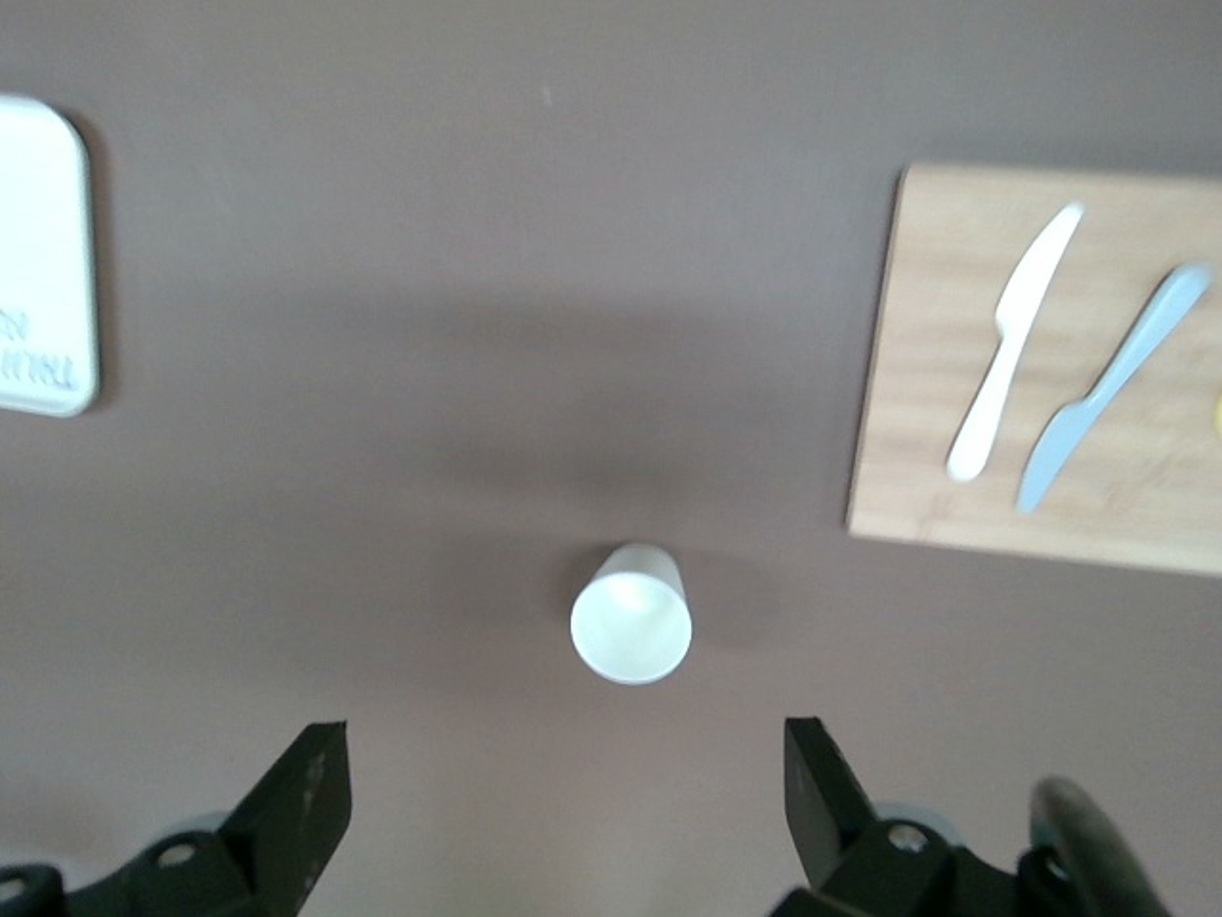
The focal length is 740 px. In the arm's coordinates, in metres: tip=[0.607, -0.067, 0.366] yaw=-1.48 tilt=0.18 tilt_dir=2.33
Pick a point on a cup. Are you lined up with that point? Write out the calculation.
Cup: pixel (631, 612)
Where the gripper would land: (670, 427)
Offset right in the image ~ -0.021 m
Offset up in the image ~ -0.108 m
Image right, in the arm's axes = (cos(yaw), sin(yaw)) = (cos(-1.48), sin(-1.48)) = (0.091, -0.996)
Image up, in the arm's axes = (-sin(yaw), cos(yaw)) = (0.996, 0.091)
Move = offset right * image right + offset up * image up = -0.021 * (0.091, -0.996) + (-0.108) * (0.996, 0.091) = (-0.109, 0.011) m
Goal = tip + move = (0.607, -0.067) + (-0.109, 0.011) = (0.498, -0.056) m
Length of the move = sqrt((-0.109)**2 + 0.011**2) = 0.110 m
Lined up (within 0.02 m)? 0.110 >= 0.02, so no
